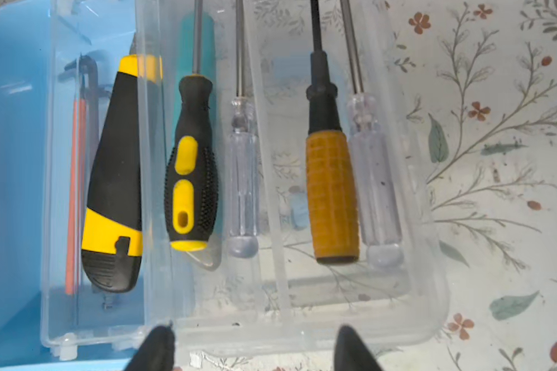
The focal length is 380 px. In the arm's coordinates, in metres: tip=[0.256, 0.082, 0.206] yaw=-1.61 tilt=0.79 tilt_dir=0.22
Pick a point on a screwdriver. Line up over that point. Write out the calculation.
Screwdriver: at (330, 178)
Where the gripper would land: (317, 285)
Gap right in the picture ≈ 0.020 m
Gap up in the picture ≈ 0.050 m
Picture right, in the arm's axes = (cos(yaw), sin(yaw)) = (cos(-1.61), sin(-1.61)) = (-0.039, -0.999)
Picture up, in the arm's axes = (-sin(yaw), cos(yaw)) = (0.999, -0.039)
Move = gap right · picture right + gap up · picture up = 0.020 · (-0.039, -0.999) + 0.050 · (0.999, -0.039) = (0.049, -0.022) m
Goal = tip + move = (0.256, 0.082) + (0.049, -0.022) = (0.305, 0.060) m
Distance to move = √(0.049² + (-0.022)²) = 0.054 m
Lined up before the move (within 0.02 m)? 0.054 ≥ 0.02, so no
